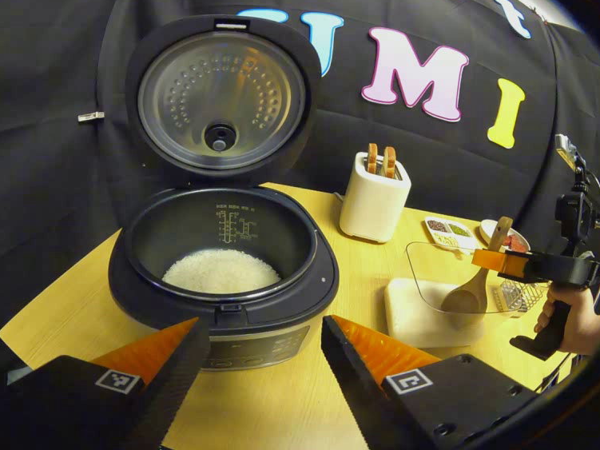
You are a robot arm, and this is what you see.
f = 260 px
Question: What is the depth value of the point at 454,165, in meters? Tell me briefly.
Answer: The depth of the point at 454,165 is 0.720 meters.

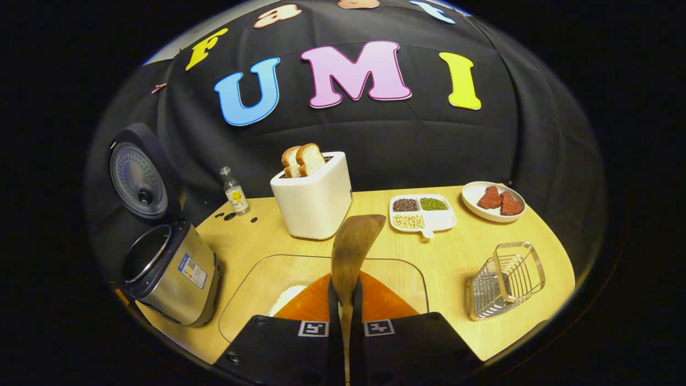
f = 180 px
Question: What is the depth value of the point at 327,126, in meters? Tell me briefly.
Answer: The depth of the point at 327,126 is 0.576 meters.

